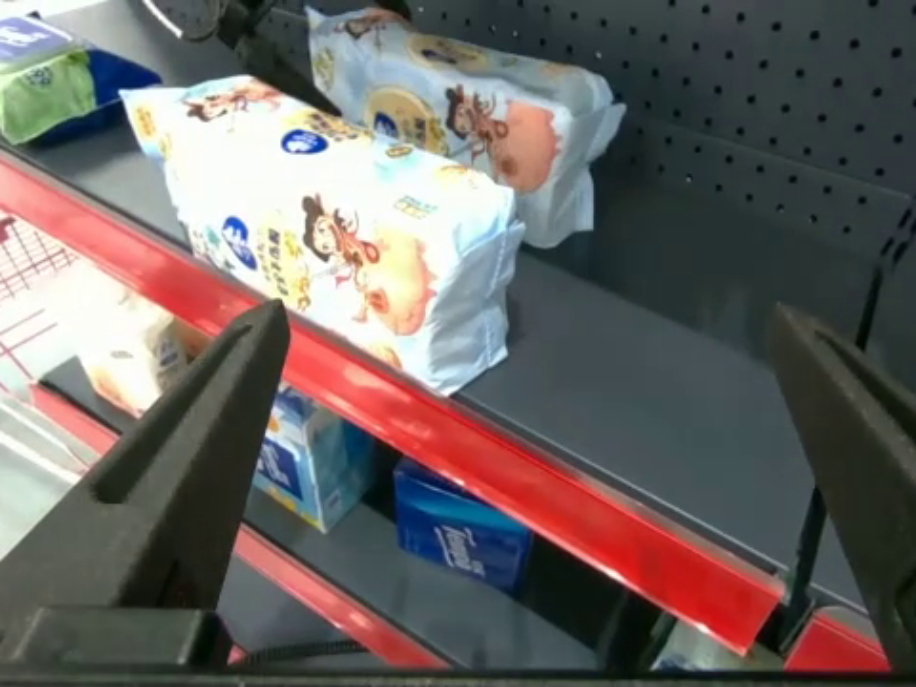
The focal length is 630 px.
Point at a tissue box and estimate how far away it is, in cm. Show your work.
Pixel: (455, 531)
Opposite edges: (396, 498), (523, 569)
Span in pixels = √((523 − 396)² + (569 − 498)²) = 145 px
True span ≈ 14.9 cm
Distance = focal length × true span ÷ span in pixels = 630 × 14.9 ÷ 145 = 64.7 cm
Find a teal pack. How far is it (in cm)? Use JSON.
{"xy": [35, 79], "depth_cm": 49.3}
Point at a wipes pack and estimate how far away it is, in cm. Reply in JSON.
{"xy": [510, 113], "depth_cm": 38.4}
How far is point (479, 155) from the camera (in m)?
0.411
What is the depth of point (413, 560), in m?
0.707
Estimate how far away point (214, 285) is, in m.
0.404
